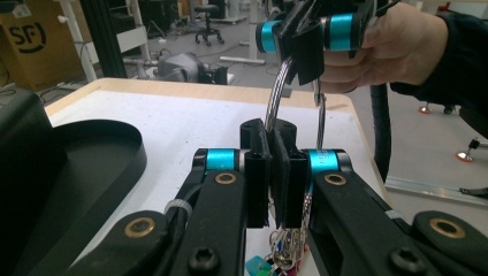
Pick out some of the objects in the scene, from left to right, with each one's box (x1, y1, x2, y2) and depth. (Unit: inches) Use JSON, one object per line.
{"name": "cardboard box", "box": [0, 0, 84, 91], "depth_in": 76.5}
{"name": "cardboard box", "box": [71, 0, 92, 43], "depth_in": 69.0}

